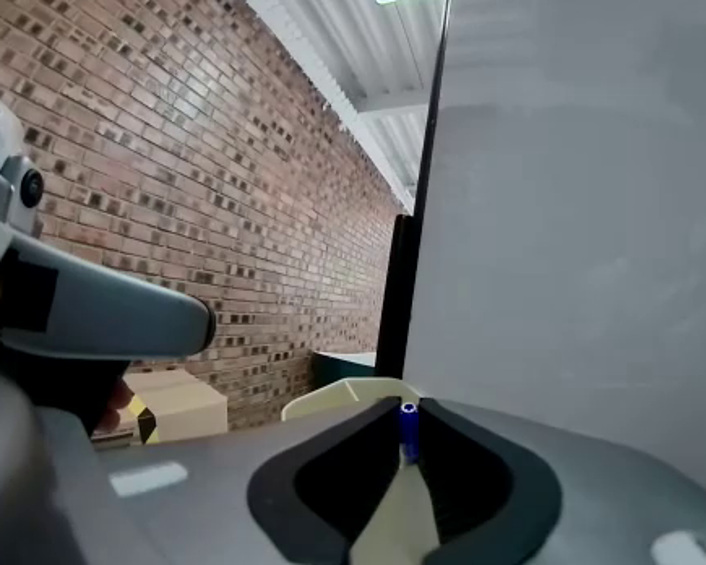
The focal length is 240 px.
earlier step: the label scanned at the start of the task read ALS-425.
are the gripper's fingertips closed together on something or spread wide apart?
they're closed together on a small object.
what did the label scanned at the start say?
ALS-425
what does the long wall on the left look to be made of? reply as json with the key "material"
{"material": "brick"}
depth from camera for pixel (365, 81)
~1899 millimeters
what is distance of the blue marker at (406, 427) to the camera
~95 millimeters
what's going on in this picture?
a gripper's black fingers are holding a small object with a blue tip in front of a big pale grey panel, with a brick wall, a cardboard box and a cream container nearby.
